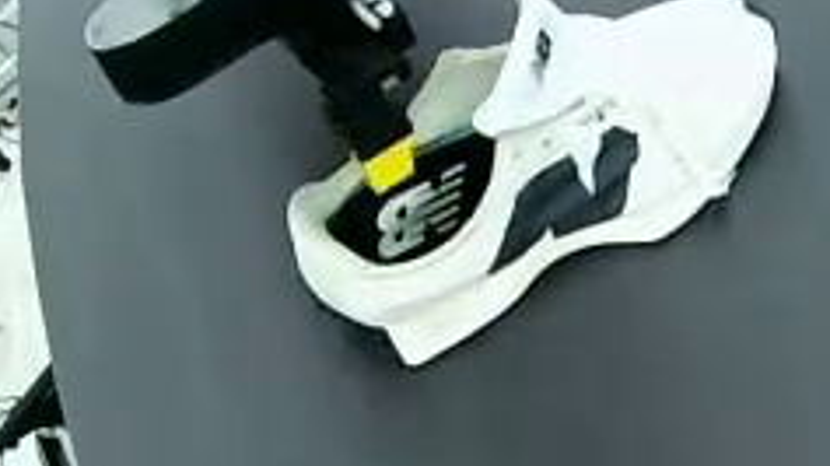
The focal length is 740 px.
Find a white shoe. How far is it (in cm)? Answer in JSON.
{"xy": [583, 141], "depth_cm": 34.9}
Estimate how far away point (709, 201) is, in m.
0.406
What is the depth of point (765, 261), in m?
0.390
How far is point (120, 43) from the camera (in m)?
0.210
